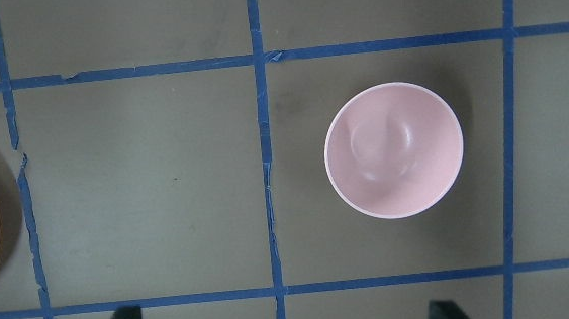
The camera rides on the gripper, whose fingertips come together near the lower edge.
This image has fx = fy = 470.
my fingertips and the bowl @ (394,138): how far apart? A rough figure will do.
Estimated at 32 centimetres.
